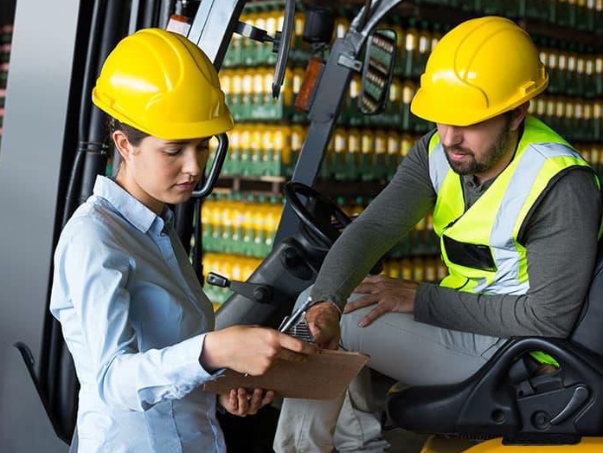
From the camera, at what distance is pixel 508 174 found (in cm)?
253

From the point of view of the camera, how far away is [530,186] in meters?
2.46

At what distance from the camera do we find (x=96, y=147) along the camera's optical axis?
8.71ft

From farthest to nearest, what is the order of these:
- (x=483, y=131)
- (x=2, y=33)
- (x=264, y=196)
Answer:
(x=2, y=33)
(x=264, y=196)
(x=483, y=131)

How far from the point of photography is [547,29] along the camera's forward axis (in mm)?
7817

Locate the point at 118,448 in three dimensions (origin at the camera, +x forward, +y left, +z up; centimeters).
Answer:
(182, 36, -44)

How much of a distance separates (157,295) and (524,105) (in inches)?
48.7

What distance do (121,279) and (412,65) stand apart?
5485 millimetres

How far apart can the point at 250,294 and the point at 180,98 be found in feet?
4.46

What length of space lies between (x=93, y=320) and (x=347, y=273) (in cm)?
118

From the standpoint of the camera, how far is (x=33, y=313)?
263cm

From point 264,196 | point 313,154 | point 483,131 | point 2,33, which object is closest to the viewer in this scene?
point 483,131

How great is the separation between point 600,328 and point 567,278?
0.16m

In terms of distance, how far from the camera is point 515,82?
2.47m

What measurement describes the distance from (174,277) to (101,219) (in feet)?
0.74

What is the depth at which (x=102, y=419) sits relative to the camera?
1834 mm

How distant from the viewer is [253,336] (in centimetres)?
163

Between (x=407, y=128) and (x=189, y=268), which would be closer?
(x=189, y=268)

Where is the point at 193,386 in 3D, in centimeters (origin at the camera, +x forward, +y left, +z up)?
(167, 20, -29)

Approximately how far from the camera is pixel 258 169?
6386mm

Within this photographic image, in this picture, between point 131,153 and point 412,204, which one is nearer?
point 131,153

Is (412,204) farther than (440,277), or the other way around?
(440,277)

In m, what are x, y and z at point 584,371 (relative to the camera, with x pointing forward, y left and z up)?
(2.33, -0.71, -0.37)
